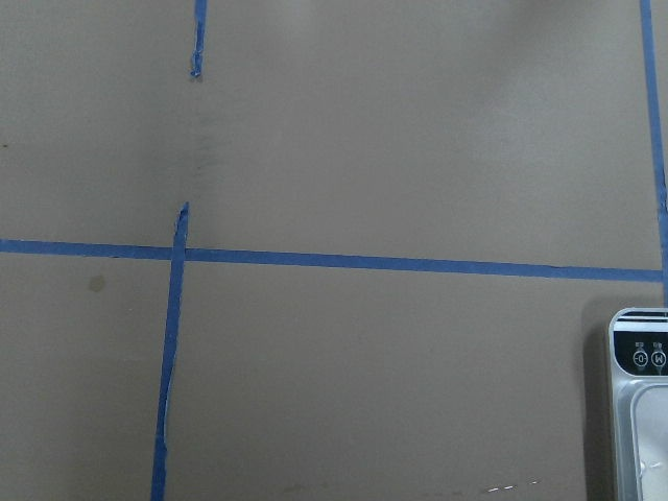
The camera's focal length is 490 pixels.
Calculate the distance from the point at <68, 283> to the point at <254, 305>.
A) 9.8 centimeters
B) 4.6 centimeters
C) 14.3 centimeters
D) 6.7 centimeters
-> C
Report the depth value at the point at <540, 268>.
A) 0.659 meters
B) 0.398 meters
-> B
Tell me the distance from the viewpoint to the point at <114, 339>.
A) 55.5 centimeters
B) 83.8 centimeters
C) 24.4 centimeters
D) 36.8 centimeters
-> D
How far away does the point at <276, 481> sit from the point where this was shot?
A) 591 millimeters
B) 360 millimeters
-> B
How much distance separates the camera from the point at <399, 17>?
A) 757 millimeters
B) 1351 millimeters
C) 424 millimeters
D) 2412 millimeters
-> C
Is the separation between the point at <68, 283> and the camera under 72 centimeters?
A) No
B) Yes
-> B
